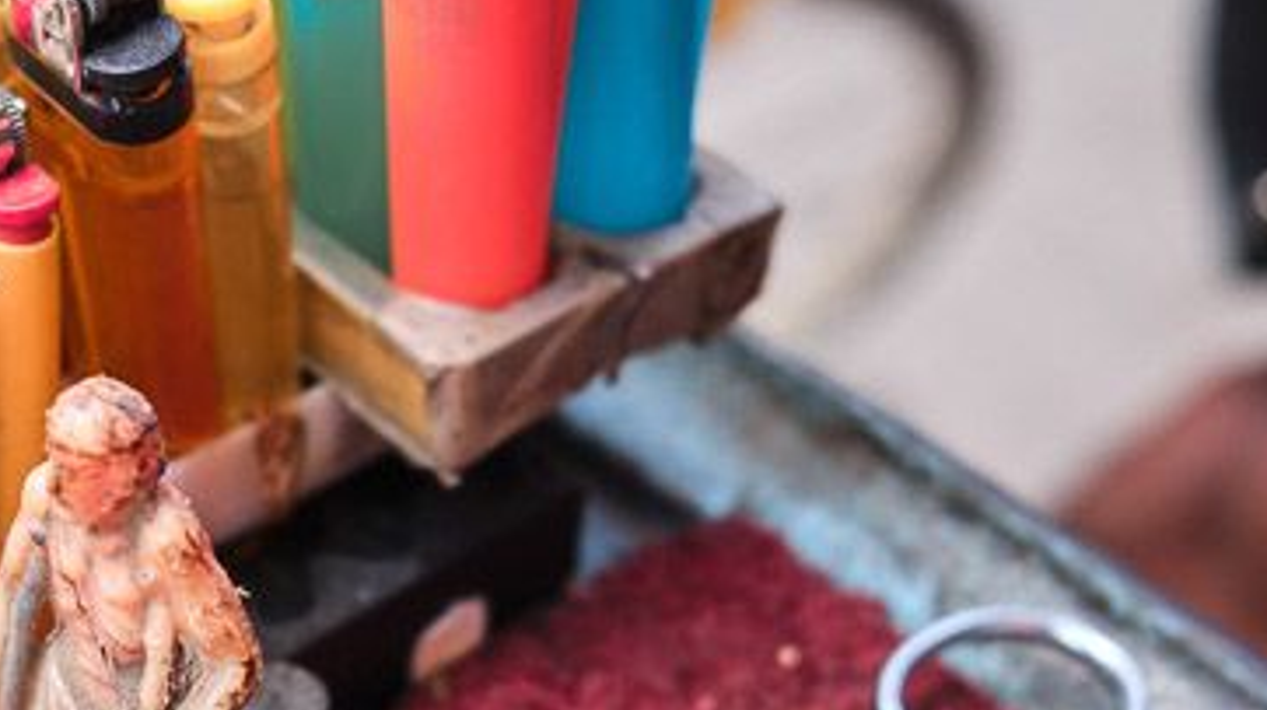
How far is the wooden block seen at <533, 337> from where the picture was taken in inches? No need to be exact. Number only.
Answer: 23
